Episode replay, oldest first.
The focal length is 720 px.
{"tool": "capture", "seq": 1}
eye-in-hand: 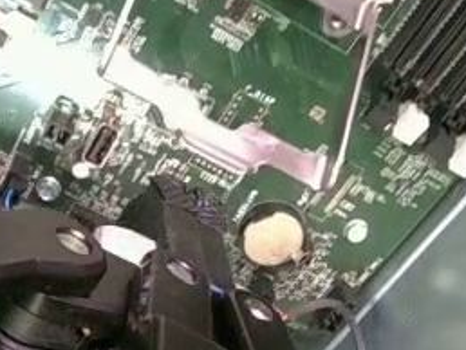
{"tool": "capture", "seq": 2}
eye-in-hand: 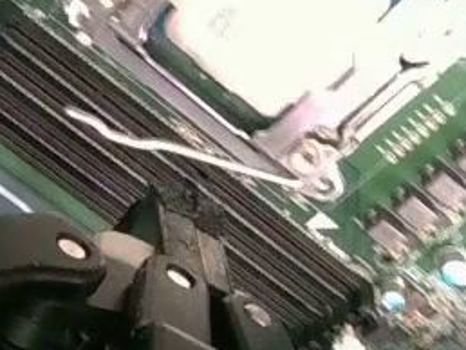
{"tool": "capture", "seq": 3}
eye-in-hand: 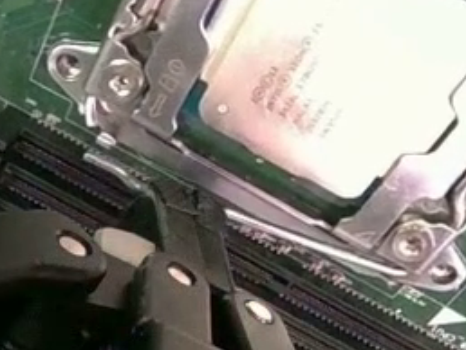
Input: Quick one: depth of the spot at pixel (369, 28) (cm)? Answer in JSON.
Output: {"estimate_cm": 13.7}
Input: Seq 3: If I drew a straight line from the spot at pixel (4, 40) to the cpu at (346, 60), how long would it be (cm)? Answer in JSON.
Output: {"estimate_cm": 7.2}
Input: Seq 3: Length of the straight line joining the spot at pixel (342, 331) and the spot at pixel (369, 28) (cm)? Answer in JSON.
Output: {"estimate_cm": 7.4}
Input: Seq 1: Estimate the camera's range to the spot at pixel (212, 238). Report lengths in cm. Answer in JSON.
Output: {"estimate_cm": 15.0}
